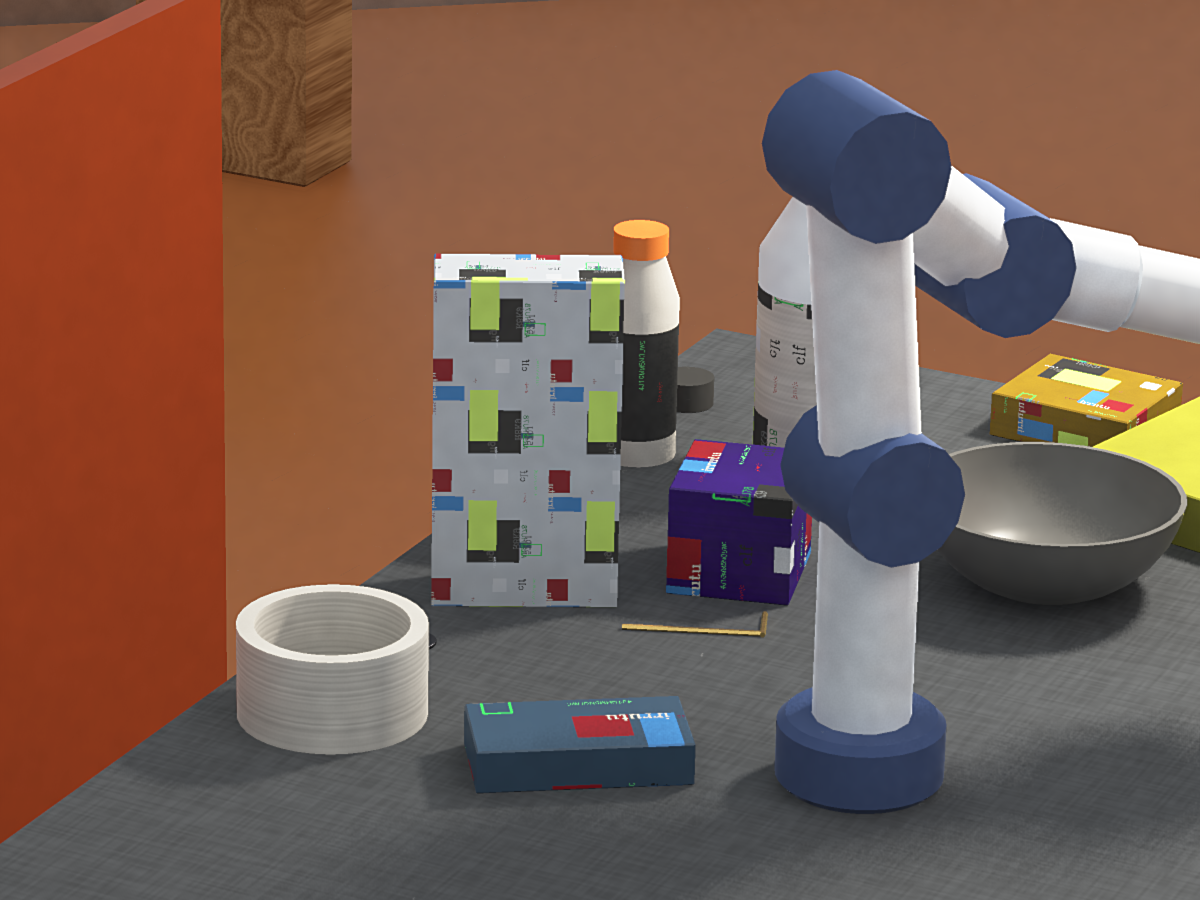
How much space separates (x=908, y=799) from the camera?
2252 millimetres

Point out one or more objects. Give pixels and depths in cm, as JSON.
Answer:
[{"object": "box", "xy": [526, 430], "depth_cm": 242.9}]

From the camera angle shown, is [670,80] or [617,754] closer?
[617,754]

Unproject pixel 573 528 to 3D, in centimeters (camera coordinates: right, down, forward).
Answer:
(-1.3, 4.0, 245.0)

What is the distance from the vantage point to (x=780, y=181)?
2.18 meters

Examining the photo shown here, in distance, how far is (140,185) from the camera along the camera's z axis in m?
2.90

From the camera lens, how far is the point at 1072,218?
16.210 feet

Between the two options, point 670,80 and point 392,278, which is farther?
point 670,80

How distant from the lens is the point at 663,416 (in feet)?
8.66

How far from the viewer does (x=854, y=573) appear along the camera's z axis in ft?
7.29

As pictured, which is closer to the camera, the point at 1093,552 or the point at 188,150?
the point at 1093,552

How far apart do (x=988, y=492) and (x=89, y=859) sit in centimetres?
58.9

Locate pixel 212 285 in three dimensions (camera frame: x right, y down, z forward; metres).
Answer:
(-0.242, -0.103, 3.003)

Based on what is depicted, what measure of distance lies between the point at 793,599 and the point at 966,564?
9.2 centimetres

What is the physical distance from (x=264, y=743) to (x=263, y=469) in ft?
6.44

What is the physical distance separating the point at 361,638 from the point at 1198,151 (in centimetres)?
291.6

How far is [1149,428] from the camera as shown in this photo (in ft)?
8.63

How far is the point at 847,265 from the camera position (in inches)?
85.04
